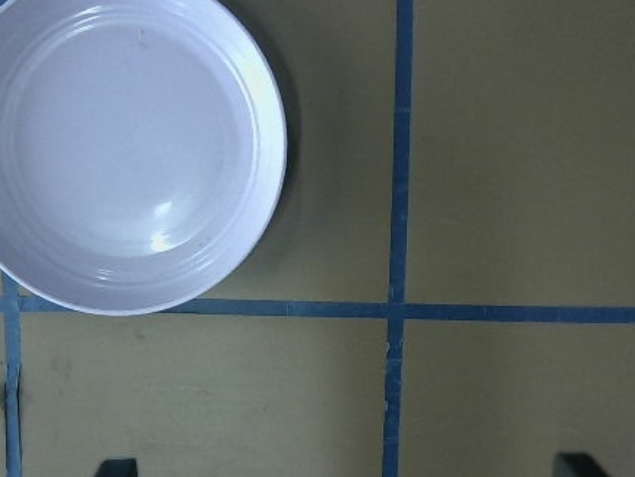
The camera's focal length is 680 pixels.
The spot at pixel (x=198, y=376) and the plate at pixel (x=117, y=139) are 16 cm apart.
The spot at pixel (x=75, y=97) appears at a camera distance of 40 cm.
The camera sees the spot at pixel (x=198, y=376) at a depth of 43 cm.
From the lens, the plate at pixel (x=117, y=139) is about 40 cm away.
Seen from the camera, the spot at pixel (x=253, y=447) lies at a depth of 43 cm.
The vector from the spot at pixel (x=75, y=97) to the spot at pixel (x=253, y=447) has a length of 24 cm.
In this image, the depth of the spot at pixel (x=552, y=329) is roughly 42 cm.
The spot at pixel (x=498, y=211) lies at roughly 41 cm from the camera.
